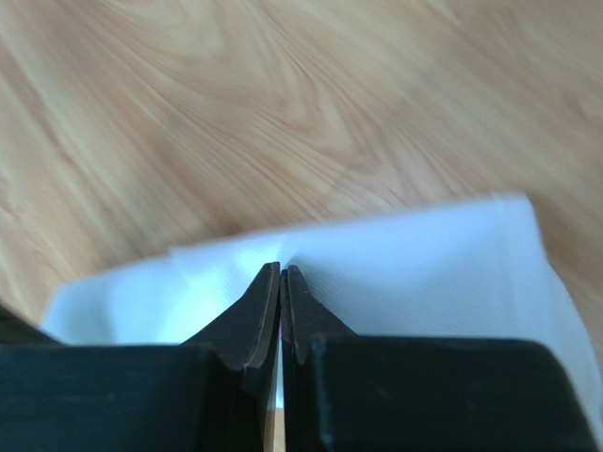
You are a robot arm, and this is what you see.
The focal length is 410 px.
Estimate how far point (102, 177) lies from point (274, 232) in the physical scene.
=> The actual distance between point (274, 232) and point (102, 177) is close to 0.138m.
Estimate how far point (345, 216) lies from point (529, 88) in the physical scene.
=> The actual distance between point (529, 88) and point (345, 216) is close to 0.082m.
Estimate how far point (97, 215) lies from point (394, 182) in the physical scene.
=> The actual distance between point (394, 182) and point (97, 215) is close to 0.199m.
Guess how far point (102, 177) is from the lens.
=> The camera is separated from point (102, 177) by 0.259m.
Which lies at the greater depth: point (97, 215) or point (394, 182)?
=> When point (97, 215) and point (394, 182) are compared by camera distance, the farther is point (97, 215).
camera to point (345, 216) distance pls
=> Point (345, 216) is at a depth of 0.180m.
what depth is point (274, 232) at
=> Measured from the camera, point (274, 232) is 0.196m away.
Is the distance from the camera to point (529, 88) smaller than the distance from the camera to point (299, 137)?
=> Yes
